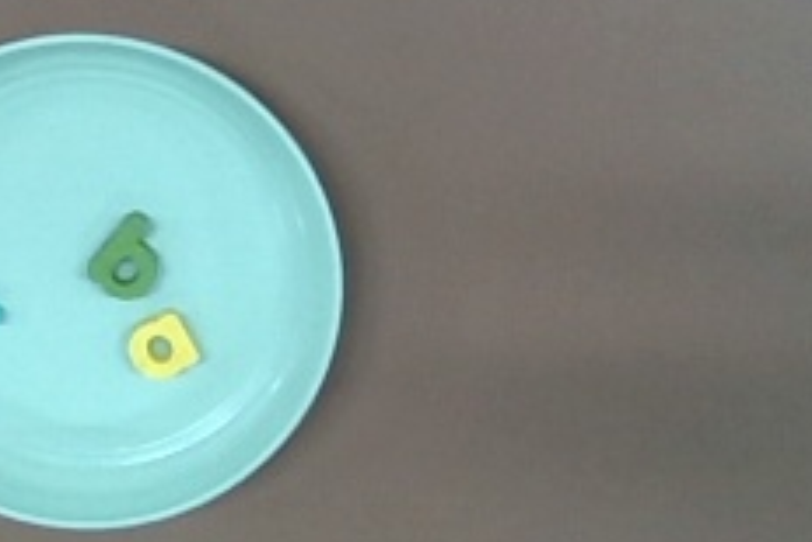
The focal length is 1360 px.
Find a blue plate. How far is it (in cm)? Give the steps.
Position in the image: (85, 274)
Edges: (84, 36), (84, 526)
Size in the image = 526 - 36 = 490 px
Actual size ~ 20.0 cm
Distance = focal length * actual size / size in the image = 1360 * 20.0 / 490 = 55.5 cm
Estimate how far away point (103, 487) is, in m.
0.552
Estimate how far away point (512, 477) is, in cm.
56.1
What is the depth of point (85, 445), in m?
0.555
